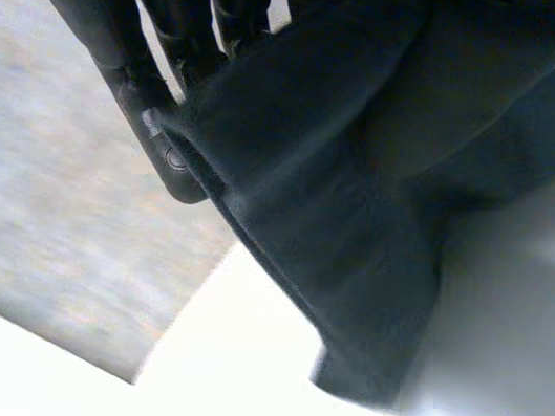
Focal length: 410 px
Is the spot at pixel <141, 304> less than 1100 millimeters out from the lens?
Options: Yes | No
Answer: Yes
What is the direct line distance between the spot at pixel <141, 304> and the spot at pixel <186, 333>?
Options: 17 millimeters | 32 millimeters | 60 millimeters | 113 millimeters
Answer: 113 millimeters
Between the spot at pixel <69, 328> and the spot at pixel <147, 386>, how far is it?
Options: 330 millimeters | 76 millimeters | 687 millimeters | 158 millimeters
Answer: 158 millimeters
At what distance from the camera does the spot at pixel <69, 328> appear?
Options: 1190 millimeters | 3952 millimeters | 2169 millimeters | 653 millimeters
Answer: 653 millimeters
